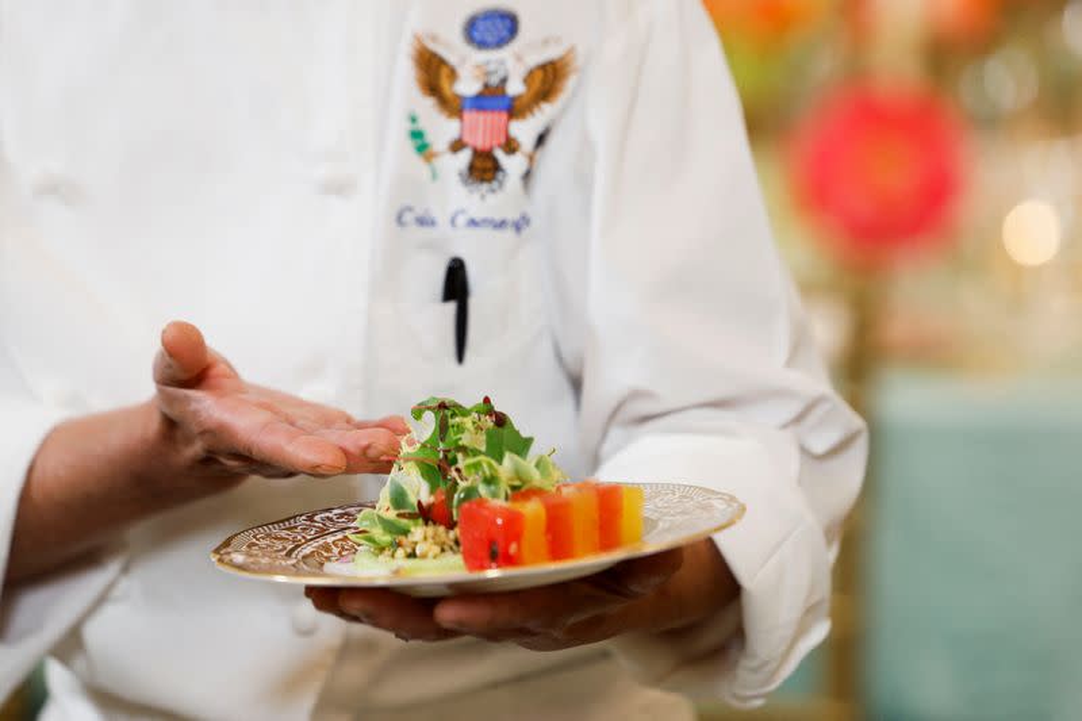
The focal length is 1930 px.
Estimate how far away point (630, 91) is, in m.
1.292
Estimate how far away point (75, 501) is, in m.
1.212
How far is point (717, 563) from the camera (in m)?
1.196
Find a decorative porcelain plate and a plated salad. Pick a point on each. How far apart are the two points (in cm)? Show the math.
Decorative porcelain plate: at (333, 548), depth ≈ 101.6 cm
Plated salad: at (484, 501), depth ≈ 96.5 cm
Gap in the image plane ≈ 8.6 cm
Depth gap = 101.6 - 96.5 = 5.1 cm
Distance = √(gap in the image plane² + depth gap²) = √(8.6² + 5.1²) = 10.0 cm
